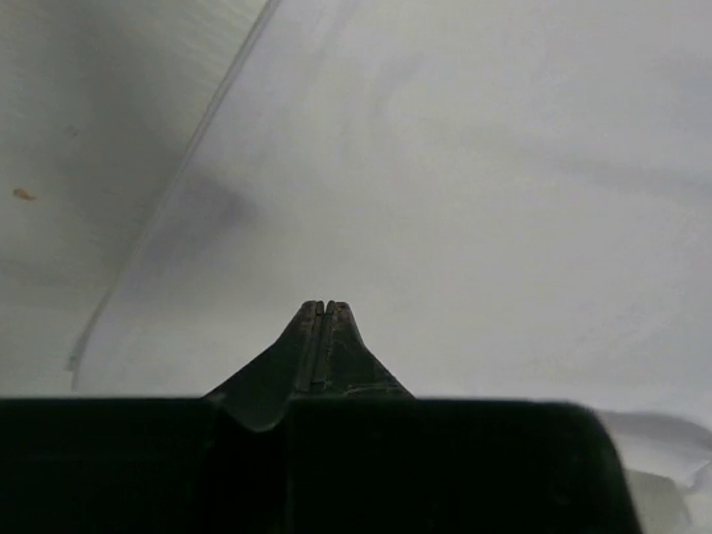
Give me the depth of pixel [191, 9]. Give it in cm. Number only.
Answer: 14.6
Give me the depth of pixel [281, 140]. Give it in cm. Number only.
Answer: 17.8
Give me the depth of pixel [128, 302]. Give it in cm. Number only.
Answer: 20.5
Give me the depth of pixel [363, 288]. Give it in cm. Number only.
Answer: 22.9
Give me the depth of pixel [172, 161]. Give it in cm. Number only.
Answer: 17.3
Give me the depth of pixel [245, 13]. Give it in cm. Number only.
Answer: 15.0
